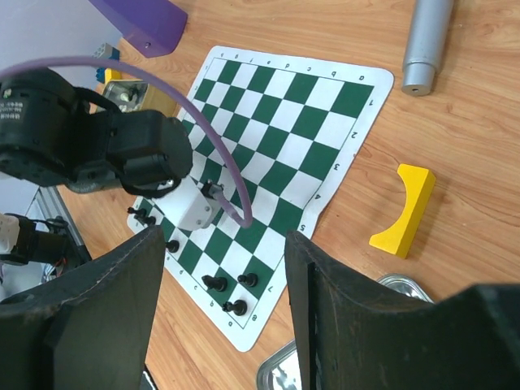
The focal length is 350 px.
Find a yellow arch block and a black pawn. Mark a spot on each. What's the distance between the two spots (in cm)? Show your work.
Yellow arch block: pixel (392, 240), depth ≈ 28.3 cm
Black pawn: pixel (239, 306), depth ≈ 38.5 cm
Difference across the image ≈ 15.2 cm
Depth difference = 38.5 − 28.3 = 10.2 cm
Straight-line distance = √(difference across the image² + depth difference²) = √(15.2² + 10.2²) = 18.3 cm
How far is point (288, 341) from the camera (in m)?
0.34
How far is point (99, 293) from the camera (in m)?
0.08
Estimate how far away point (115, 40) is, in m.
0.88
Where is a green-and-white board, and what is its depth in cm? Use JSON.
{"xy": [292, 107], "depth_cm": 42.7}
